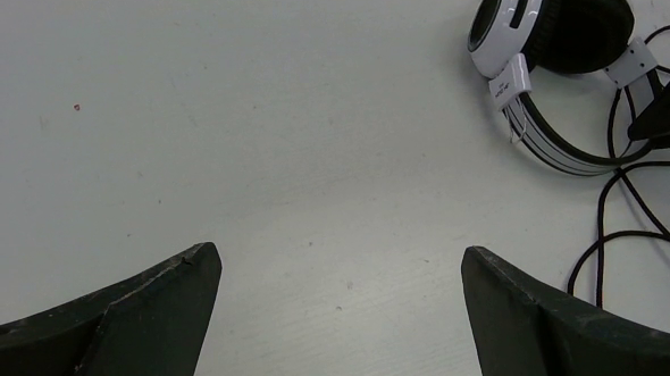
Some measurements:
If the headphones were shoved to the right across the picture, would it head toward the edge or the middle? the edge
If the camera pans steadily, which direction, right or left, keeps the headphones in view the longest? right
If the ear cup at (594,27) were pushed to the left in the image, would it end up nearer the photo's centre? yes
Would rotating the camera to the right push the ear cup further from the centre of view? no
